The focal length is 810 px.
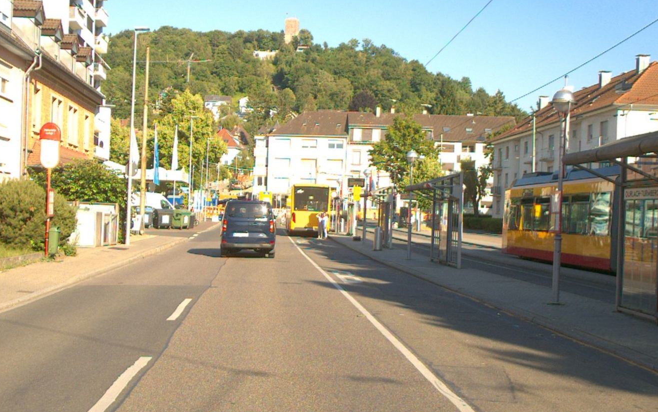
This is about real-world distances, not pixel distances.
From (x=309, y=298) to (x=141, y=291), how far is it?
3471mm

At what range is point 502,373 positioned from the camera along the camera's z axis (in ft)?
26.8

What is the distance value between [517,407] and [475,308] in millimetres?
7664

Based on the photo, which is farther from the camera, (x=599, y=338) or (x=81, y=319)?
(x=81, y=319)

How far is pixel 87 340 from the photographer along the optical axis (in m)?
9.61

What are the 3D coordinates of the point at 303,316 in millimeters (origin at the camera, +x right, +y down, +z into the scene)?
(-392, 1616, 12337)

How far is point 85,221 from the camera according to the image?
28972mm

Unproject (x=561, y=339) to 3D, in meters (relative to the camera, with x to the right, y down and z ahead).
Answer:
(3.14, 1.72, 11.08)

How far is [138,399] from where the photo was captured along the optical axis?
21.8 feet

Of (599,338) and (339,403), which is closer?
(339,403)

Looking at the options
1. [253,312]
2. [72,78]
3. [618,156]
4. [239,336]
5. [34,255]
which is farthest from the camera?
[72,78]

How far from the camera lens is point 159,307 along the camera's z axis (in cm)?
1327

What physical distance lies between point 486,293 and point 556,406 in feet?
32.5

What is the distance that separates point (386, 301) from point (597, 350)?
525 centimetres

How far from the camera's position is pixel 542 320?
41.8 ft

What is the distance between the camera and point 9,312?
12416mm

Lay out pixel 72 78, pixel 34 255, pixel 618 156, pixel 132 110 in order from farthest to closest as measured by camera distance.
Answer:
pixel 72 78, pixel 132 110, pixel 34 255, pixel 618 156

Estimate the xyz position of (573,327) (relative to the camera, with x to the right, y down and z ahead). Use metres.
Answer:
(3.50, 1.66, 11.72)

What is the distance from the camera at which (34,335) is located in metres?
10.2

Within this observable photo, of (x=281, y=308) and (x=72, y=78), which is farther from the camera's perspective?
(x=72, y=78)

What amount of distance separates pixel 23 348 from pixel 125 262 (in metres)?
15.6

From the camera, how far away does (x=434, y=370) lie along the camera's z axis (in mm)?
8262

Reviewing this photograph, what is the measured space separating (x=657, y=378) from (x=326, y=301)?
7010 millimetres
